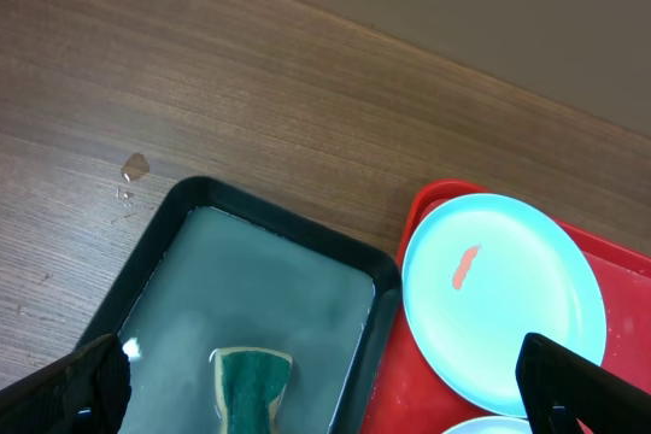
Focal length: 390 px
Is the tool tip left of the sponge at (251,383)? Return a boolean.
false
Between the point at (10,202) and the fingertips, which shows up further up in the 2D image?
the point at (10,202)
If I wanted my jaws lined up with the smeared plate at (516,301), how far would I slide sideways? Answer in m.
0.171 meters right
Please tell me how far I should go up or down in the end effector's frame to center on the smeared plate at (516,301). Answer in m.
0.147 meters down
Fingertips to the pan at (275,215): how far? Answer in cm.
22.3 centimeters
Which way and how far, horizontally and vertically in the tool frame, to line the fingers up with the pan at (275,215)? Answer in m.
0.038 meters left and 0.064 meters down
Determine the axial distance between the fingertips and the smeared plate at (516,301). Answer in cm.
20.6 centimeters
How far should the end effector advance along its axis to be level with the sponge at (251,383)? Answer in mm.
116 millimeters
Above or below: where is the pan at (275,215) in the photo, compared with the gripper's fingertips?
above
